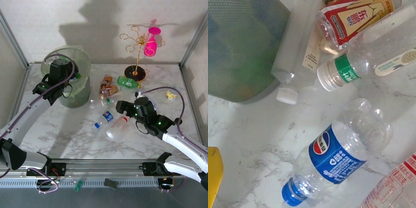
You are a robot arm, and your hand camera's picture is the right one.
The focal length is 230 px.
What is the current distance between the fingertips and the slim white bottle at column 300, row 40?
=> Around 27.6 centimeters.
sideways move needed to align with the blue-labelled bottle at column 338, row 154?
=> Right: 0.5 centimeters.
How far into the scene is the blue-labelled bottle at column 338, row 154, counting from the camera?
=> Around 24.4 centimeters.
